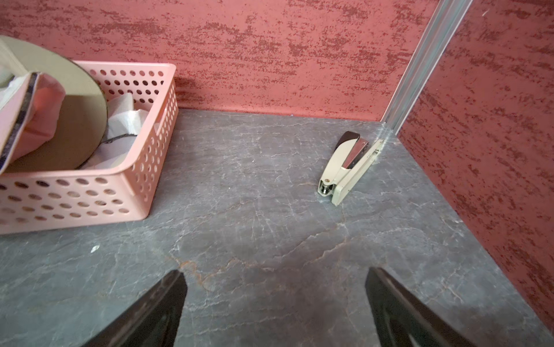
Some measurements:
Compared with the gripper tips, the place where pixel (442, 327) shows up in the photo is lower.
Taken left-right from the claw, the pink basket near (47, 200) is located 8.2 in to the left.
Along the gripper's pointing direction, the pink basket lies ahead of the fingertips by 3.2 in.
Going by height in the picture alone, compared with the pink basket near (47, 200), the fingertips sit lower.
